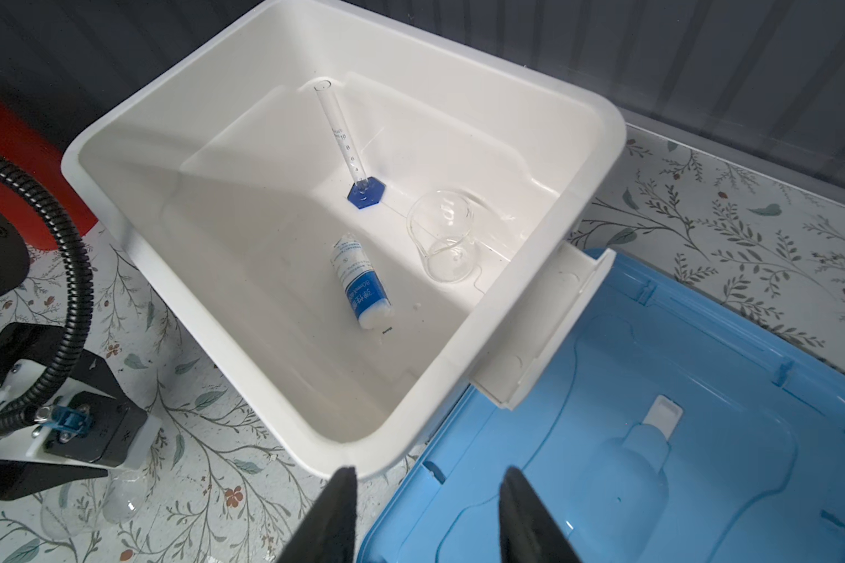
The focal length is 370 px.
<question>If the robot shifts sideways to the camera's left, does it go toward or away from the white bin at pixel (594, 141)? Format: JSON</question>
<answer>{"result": "away from"}</answer>
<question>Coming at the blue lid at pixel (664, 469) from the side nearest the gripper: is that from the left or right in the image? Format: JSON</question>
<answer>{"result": "left"}</answer>
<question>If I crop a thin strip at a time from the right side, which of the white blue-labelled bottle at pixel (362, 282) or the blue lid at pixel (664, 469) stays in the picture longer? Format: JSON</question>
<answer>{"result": "the white blue-labelled bottle"}</answer>
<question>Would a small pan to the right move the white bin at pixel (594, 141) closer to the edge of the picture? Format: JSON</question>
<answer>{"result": "no"}</answer>
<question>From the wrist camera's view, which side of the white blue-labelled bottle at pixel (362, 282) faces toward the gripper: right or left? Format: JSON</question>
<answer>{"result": "right"}</answer>
